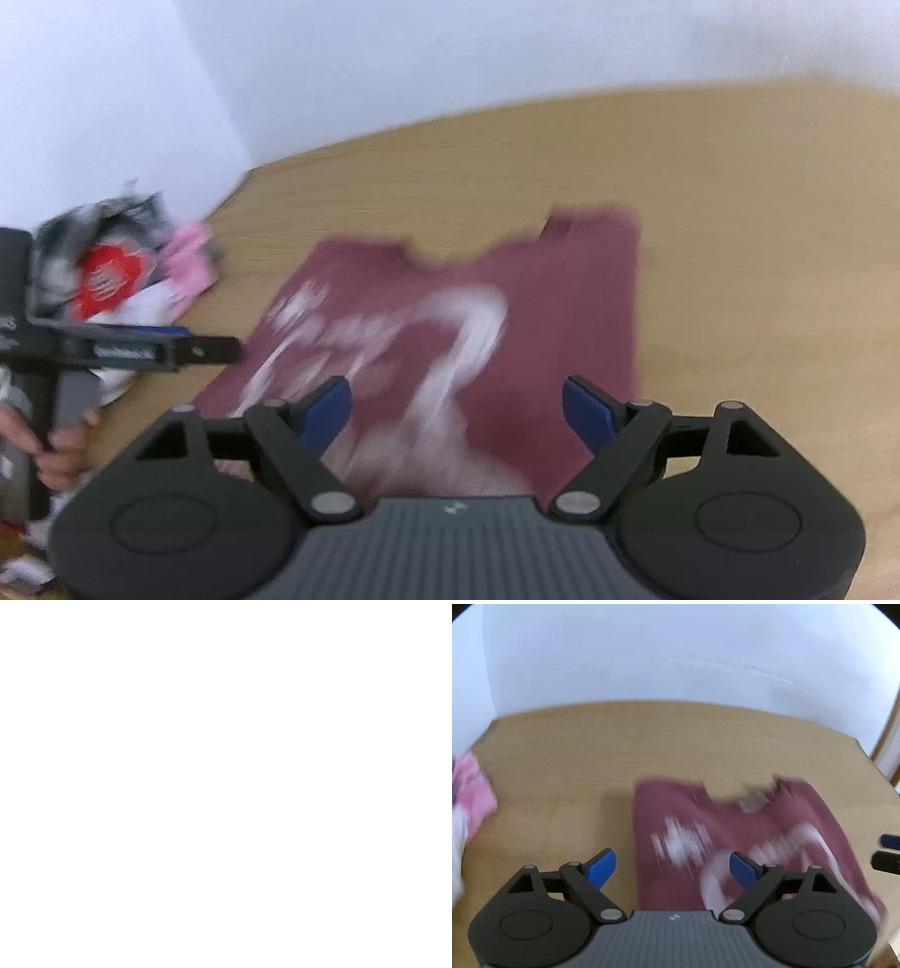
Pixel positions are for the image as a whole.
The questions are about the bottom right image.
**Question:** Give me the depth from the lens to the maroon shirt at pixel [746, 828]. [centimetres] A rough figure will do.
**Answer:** 25

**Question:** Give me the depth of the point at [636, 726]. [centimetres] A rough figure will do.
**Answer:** 47

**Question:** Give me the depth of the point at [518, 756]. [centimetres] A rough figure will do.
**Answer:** 37

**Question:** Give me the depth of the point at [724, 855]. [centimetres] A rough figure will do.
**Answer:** 21

